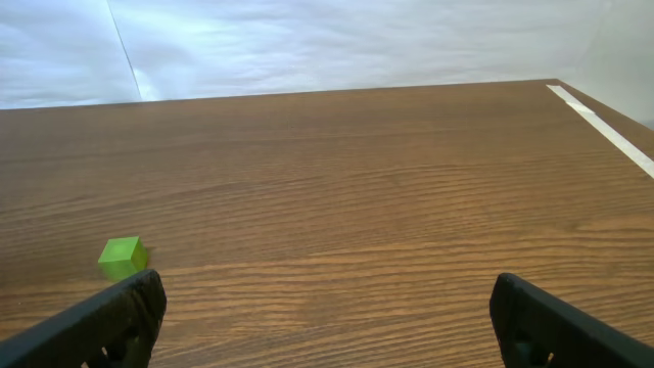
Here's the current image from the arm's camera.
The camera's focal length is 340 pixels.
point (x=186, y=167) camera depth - 0.428m.
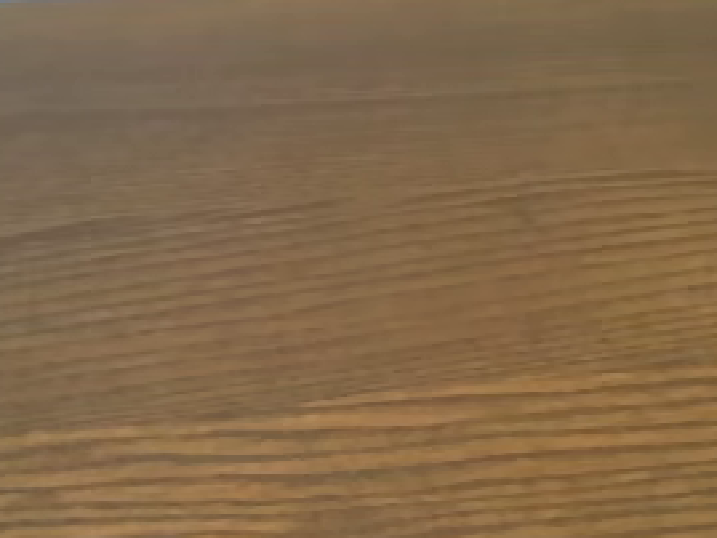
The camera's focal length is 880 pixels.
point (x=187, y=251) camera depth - 0.381m.
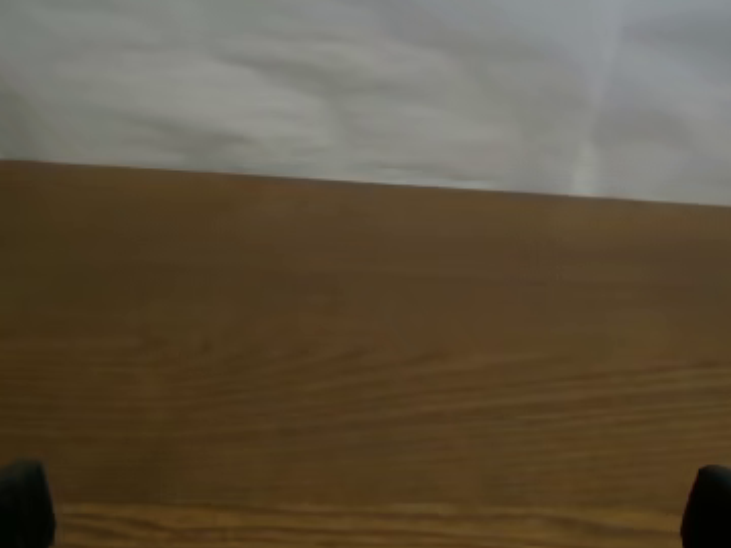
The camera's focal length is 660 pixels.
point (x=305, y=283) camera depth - 0.475m.
